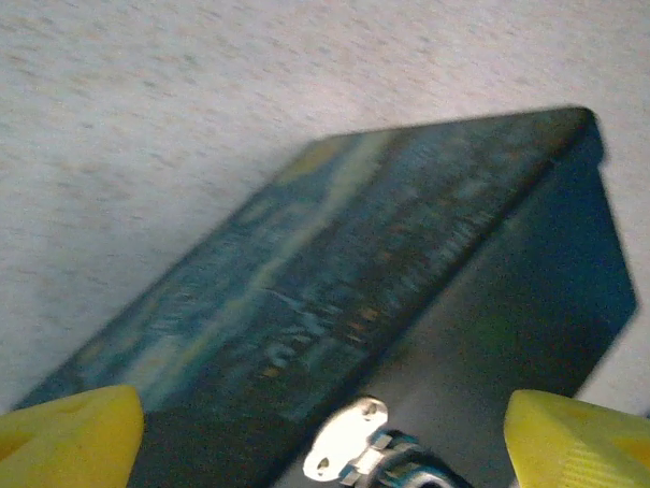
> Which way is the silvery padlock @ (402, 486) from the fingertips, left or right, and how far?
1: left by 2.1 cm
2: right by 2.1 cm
2
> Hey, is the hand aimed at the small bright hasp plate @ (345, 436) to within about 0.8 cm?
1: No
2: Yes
1
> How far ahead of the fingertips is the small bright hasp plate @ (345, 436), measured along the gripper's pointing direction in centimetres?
0.9 cm
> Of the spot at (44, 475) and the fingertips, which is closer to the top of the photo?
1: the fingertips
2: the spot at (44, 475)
1
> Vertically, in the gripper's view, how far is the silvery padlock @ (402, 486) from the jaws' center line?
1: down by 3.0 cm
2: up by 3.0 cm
1
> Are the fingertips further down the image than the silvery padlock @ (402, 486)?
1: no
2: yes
1
